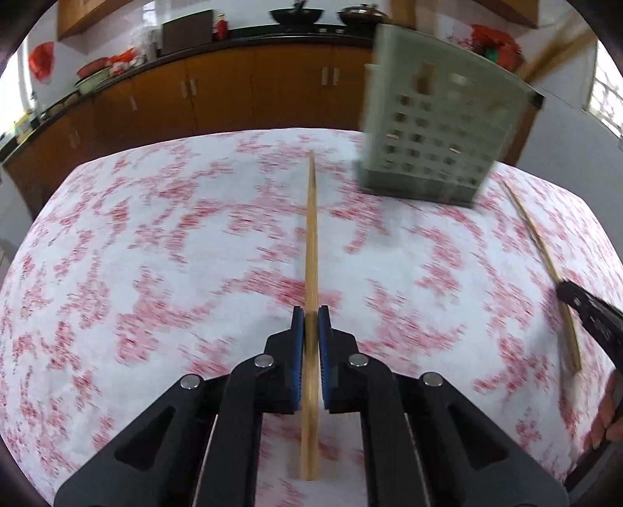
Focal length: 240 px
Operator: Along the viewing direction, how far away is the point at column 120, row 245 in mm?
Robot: The depth is 156 millimetres.
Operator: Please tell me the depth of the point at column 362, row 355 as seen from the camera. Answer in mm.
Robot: Estimated at 79 millimetres.
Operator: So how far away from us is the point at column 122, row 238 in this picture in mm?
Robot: Around 160 millimetres.
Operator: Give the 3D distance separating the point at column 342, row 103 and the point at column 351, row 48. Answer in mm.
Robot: Just about 331 millimetres.
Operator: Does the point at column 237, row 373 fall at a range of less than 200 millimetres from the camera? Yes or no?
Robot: yes
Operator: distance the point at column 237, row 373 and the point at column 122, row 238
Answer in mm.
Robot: Looks like 173 millimetres.
